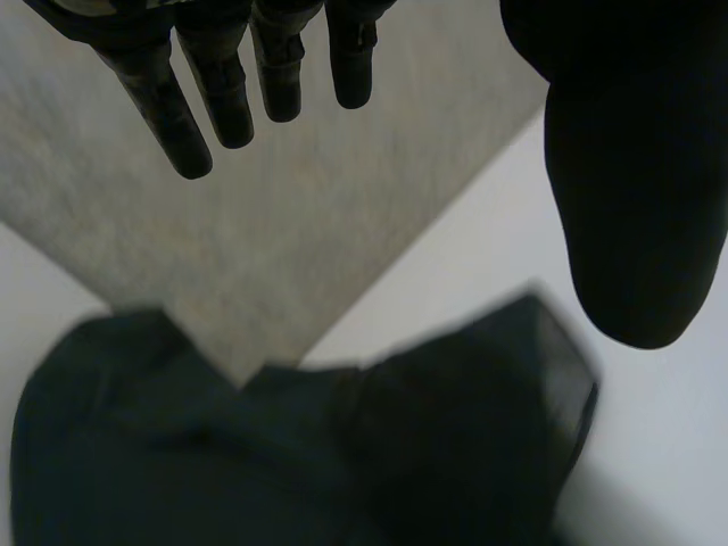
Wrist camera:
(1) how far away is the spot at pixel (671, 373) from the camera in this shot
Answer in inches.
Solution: 7.7
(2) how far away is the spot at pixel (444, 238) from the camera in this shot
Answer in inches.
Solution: 19.9
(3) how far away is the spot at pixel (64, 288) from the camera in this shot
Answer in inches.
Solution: 17.8
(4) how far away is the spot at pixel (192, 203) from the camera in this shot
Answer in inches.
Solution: 19.3
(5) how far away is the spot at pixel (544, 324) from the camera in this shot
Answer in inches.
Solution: 9.8
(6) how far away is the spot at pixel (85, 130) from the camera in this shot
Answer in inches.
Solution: 17.8
